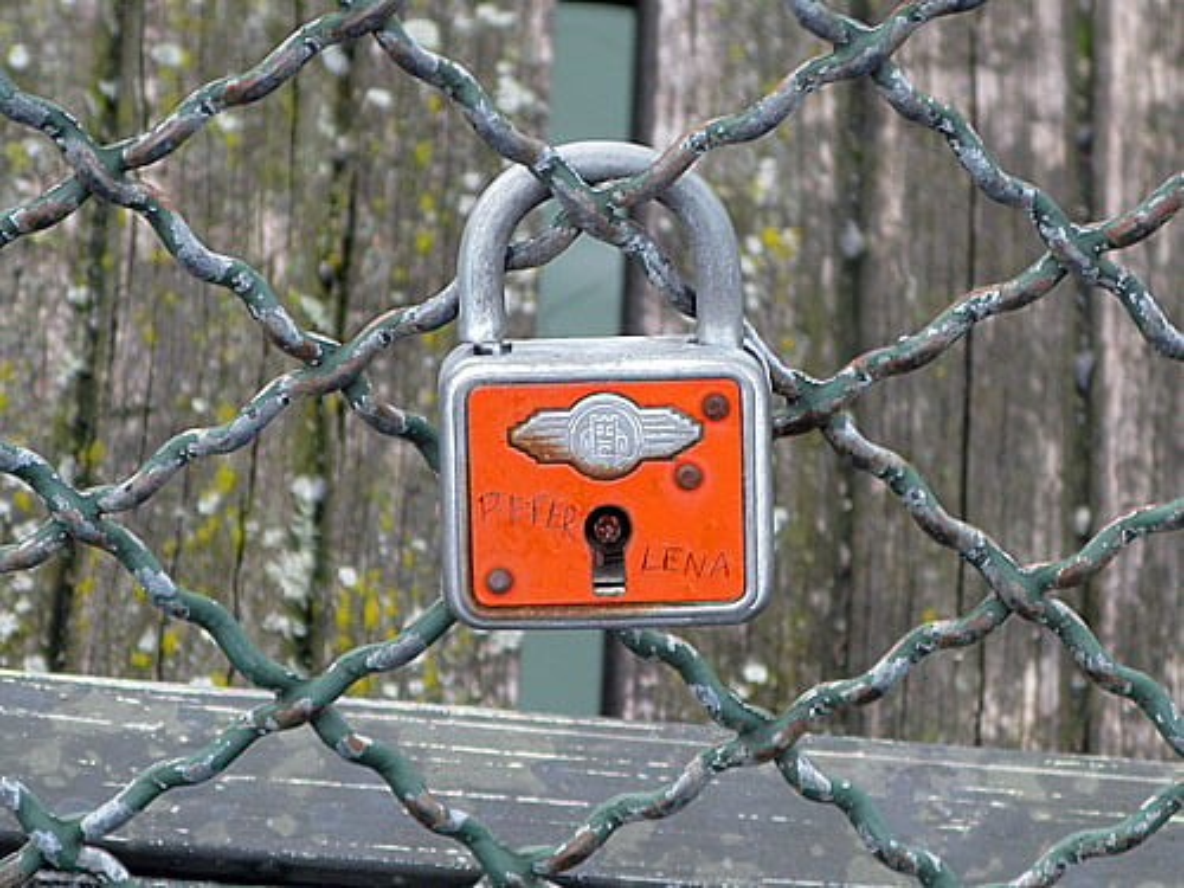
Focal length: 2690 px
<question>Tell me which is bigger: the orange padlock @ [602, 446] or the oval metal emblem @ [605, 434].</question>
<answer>The orange padlock comes out bigger.</answer>
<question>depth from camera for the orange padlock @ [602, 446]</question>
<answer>Estimated at 404 mm.</answer>
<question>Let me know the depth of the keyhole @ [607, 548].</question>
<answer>Around 406 mm.</answer>
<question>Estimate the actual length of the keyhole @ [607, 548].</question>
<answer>I'd guess 13 mm.</answer>
